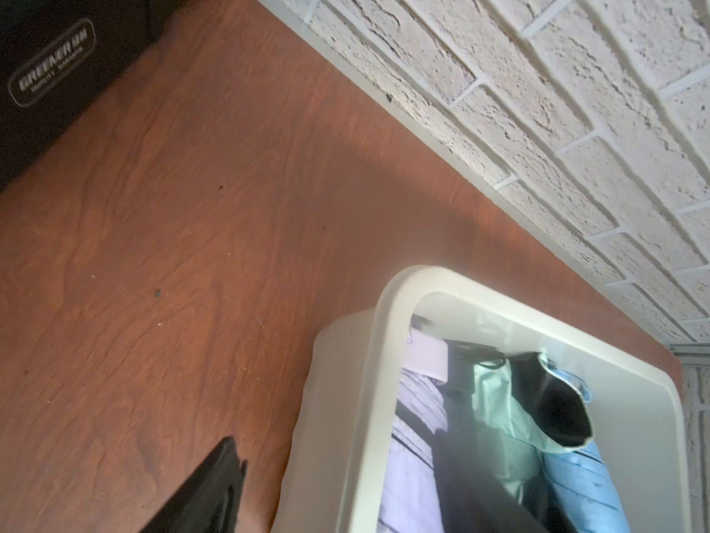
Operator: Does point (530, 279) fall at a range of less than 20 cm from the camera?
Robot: No.
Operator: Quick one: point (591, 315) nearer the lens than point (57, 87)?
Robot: No.
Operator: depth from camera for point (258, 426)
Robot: 22.8 cm.
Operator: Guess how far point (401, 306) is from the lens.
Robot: 13.1 cm.
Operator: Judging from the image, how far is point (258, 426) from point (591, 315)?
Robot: 52.2 cm.
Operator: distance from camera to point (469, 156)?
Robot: 42.0 cm.
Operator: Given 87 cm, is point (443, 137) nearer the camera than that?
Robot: Yes.
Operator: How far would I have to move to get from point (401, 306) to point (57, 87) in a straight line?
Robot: 22.9 cm.
